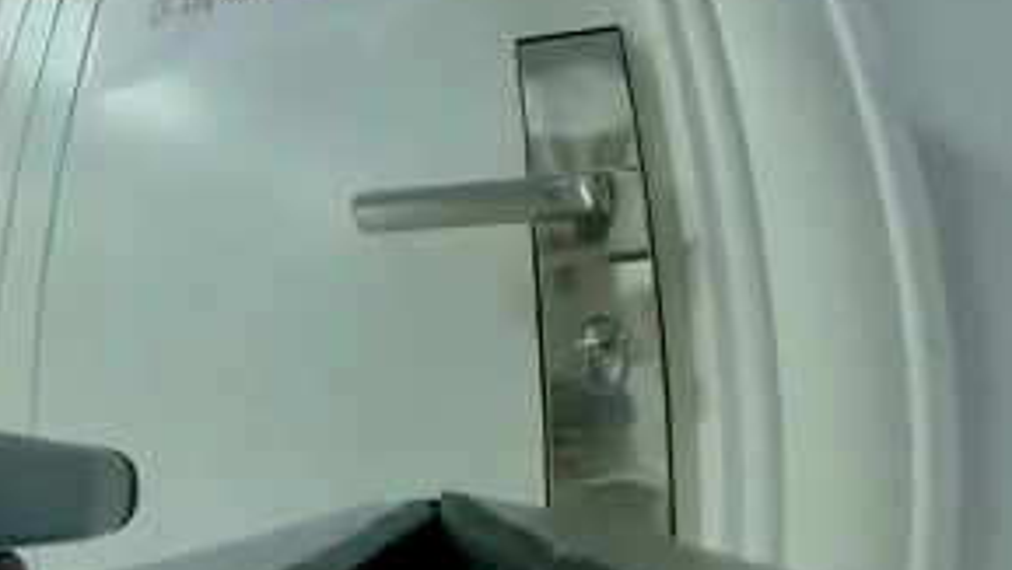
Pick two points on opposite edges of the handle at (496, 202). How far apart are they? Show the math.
Physical size ≈ 12.9 cm
Edge pixels: (351, 205), (610, 200)
Apparent size = √((610 - 351)² + (205 - 200)²) = 259 px
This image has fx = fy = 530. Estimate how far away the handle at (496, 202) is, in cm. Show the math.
Depth = focal length · physical size / apparent size = 530 · 12.9 / 259 = 26.4 cm
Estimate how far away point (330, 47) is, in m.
0.380
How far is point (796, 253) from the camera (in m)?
0.234
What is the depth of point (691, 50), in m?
0.278
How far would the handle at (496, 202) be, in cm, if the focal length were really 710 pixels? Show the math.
Depth = focal length · physical size / apparent size = 710 · 12.9 / 259 = 35.4 cm
